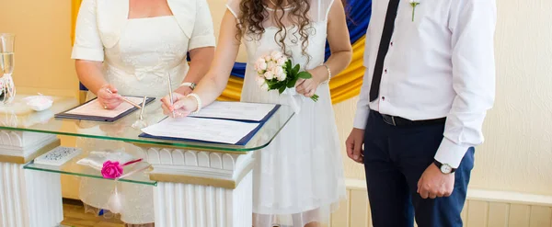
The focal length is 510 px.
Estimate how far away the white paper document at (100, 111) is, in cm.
193.5
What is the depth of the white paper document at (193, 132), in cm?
163.6
